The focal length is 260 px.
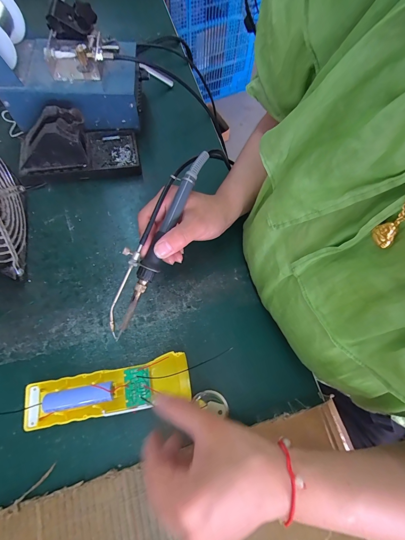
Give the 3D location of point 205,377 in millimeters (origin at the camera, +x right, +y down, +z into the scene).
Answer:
(3, 123, 294)

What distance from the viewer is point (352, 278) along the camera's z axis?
20.5cm

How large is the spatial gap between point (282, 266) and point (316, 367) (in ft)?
0.346

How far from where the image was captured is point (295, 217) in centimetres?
23.8

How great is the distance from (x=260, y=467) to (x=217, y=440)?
1.37 inches

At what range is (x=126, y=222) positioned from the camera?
1.183 ft

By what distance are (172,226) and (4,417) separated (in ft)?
0.867

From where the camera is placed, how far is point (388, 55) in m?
0.162

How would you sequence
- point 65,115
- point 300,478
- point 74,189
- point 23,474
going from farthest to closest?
point 74,189, point 65,115, point 23,474, point 300,478

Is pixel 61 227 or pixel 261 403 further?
pixel 61 227

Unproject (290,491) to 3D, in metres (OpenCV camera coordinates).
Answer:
(0.062, 0.155, 0.182)

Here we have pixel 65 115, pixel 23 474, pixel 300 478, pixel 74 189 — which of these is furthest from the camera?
pixel 74 189

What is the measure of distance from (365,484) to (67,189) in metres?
0.452

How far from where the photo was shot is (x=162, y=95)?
1.550 feet

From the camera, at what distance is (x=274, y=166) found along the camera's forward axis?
0.254 m

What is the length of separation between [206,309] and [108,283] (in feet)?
0.418

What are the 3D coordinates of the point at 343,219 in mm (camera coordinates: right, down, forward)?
(123, -44, 225)

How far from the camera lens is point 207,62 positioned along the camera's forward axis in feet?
4.311

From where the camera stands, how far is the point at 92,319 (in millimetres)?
311

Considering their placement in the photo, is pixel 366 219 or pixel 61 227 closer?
pixel 366 219

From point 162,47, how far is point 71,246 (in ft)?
1.431

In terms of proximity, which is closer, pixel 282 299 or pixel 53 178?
pixel 282 299

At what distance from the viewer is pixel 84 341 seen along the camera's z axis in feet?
0.988
